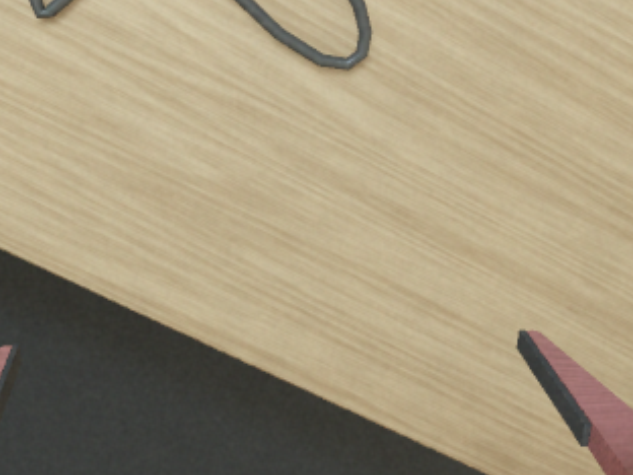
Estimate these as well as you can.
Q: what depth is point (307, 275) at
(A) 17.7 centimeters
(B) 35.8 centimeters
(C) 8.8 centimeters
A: B
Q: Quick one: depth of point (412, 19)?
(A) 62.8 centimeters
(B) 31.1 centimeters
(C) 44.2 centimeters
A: B
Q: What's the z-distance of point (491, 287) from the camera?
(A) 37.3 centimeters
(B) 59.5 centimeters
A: A
